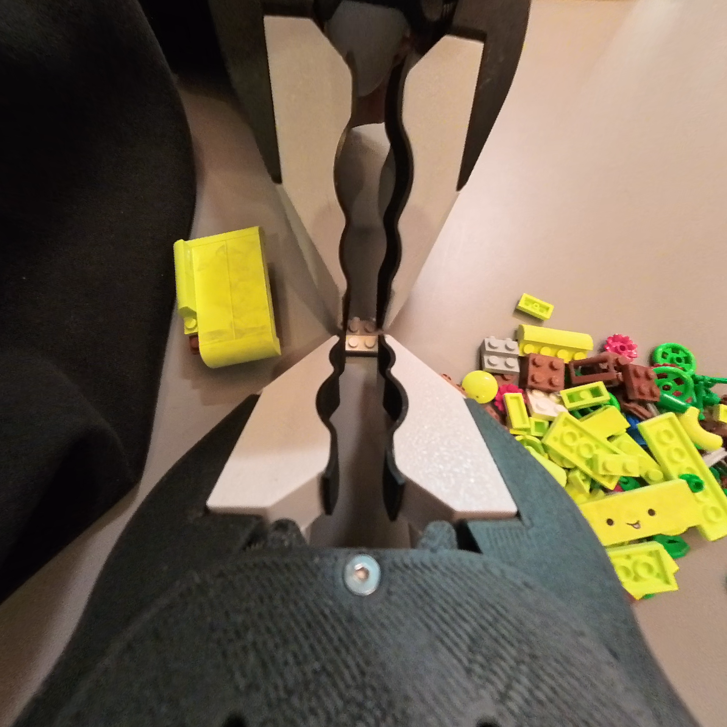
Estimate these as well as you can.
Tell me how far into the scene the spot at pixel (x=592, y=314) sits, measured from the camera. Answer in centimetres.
15.9 centimetres
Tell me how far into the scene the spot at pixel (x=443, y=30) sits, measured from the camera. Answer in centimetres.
9.5 centimetres
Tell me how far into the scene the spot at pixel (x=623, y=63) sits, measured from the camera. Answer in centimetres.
20.6 centimetres
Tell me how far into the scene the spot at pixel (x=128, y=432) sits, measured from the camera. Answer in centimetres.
13.5 centimetres
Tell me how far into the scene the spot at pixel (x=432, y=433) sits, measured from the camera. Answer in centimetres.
8.2 centimetres
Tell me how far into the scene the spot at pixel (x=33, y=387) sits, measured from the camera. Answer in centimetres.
11.1 centimetres
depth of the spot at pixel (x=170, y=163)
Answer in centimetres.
16.0 centimetres
